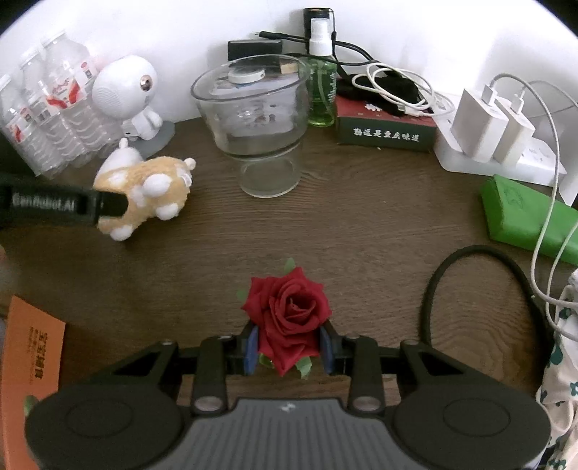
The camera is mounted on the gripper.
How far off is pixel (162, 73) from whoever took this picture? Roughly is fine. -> Its depth is about 26 cm.
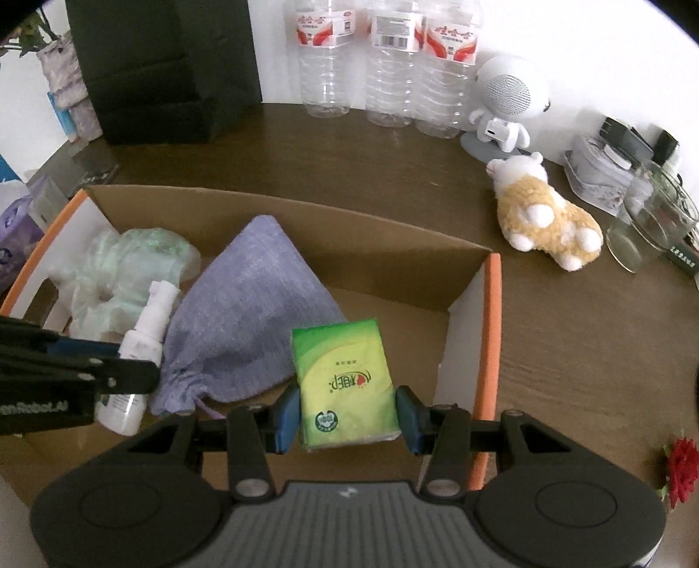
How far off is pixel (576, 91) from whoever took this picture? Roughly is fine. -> Its depth is about 25 cm.
